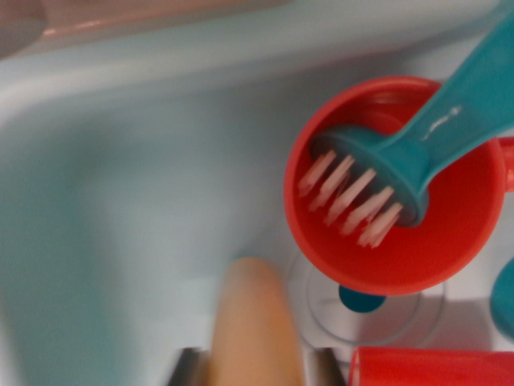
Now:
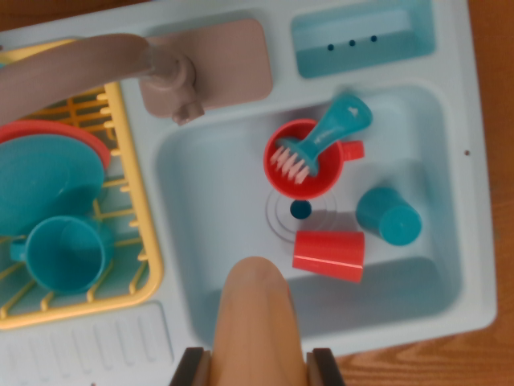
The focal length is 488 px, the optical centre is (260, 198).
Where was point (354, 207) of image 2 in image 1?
[488, 289]
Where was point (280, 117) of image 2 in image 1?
[323, 80]
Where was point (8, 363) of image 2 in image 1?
out of view
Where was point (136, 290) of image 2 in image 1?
out of view
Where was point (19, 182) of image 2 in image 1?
out of view
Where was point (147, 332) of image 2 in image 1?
out of view
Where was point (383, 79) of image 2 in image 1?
out of view
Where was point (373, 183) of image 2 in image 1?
out of view
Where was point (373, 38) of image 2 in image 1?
out of view
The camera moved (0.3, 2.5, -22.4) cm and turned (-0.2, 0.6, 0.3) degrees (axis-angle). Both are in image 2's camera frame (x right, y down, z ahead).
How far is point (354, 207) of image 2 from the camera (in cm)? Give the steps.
Same point in image 1: (488, 289)
Lens distortion: small
Without the rotation = (488, 289) rotated by (0.2, -0.6, -0.3) degrees = (482, 286)
Parallax in x = 482 − 354 = 128 px
Pixels from centre = 482 − 260 = 222 px
Depth = (focal length × move right − pixels from centre × move ahead) ÷ parallax = (488 × 0.3 − 222 × (-22.4)) ÷ 128 = (146.4 − (-4972.8)) ÷ 128 = 5119.2 ÷ 128 = 40.0 cm
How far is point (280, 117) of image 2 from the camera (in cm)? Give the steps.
Same point in image 1: (323, 80)
Lens distortion: small
Without the rotation = (323, 80) rotated by (0.2, -0.6, -0.3) degrees = (317, 78)
Parallax in y = 78 − 117 = -39 px
Pixels from centre = 78 − 198 = -120 px
Depth = (focal length × move down − pixels from centre × move ahead) ÷ parallax = (488 × 2.5 − (-120) × (-22.4)) ÷ (-39) = (1220 − 2688) ÷ (-39) = -1468 ÷ (-39) = 37.6 cm
